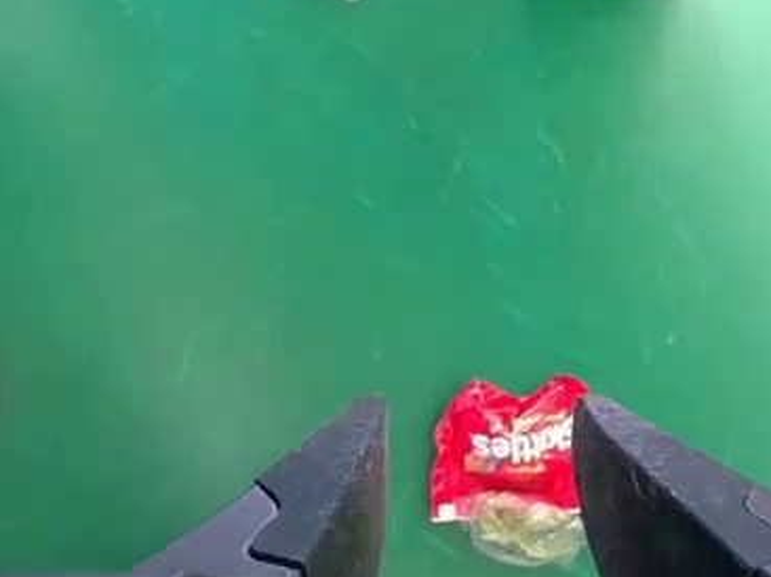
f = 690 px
**How far past the fingertips, in the pointing direction, is the red candy pack at pixel 504,451?**
About 18.9 centimeters along the axis.

**how much left or right till im lined up with the red candy pack at pixel 504,451**
About 2.4 centimeters right.

**Along the tool's up/down axis, how far is the red candy pack at pixel 504,451 from the gripper's pointing line?**
Jog 12.0 centimeters down.

